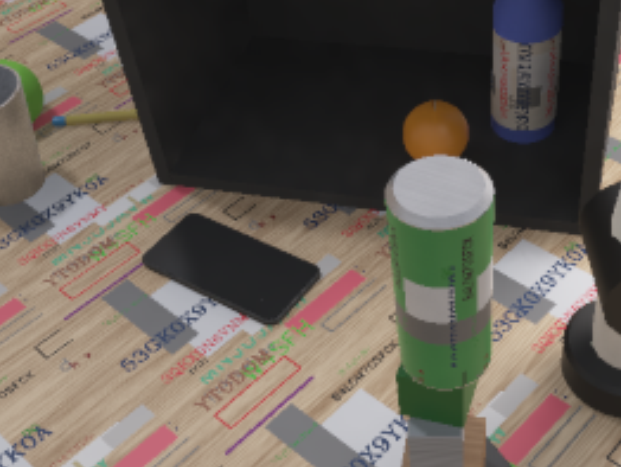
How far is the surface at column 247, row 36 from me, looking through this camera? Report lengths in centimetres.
Approximately 109.6 centimetres.
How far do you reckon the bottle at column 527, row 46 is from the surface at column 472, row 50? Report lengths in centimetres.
Approximately 19.1 centimetres.
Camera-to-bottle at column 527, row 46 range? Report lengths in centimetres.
Approximately 84.6 centimetres.
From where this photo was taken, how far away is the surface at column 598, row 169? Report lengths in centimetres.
Approximately 78.7 centimetres.
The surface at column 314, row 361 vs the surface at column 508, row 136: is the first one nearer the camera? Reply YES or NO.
YES.
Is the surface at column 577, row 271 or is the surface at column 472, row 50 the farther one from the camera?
The surface at column 472, row 50.
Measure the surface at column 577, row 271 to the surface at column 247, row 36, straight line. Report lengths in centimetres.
Approximately 48.1 centimetres.
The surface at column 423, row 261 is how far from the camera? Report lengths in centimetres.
Approximately 46.9 centimetres.
